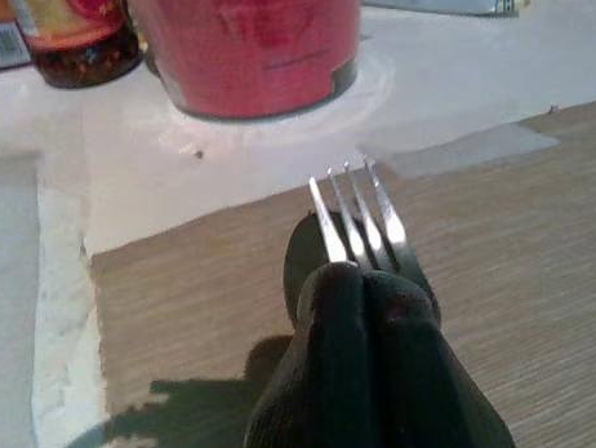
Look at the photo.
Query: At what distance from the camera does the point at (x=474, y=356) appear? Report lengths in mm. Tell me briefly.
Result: The depth of the point at (x=474, y=356) is 141 mm.
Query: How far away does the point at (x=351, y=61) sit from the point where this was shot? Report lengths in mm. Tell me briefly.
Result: Relative to the camera, the point at (x=351, y=61) sits at a depth of 265 mm.
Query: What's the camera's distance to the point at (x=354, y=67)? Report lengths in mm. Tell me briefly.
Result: The range from the camera to the point at (x=354, y=67) is 272 mm.
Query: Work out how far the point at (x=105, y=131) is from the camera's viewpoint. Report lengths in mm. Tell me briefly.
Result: Seen from the camera, the point at (x=105, y=131) lies at a depth of 274 mm.
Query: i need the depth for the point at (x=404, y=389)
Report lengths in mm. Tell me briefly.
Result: The camera sees the point at (x=404, y=389) at a depth of 63 mm.
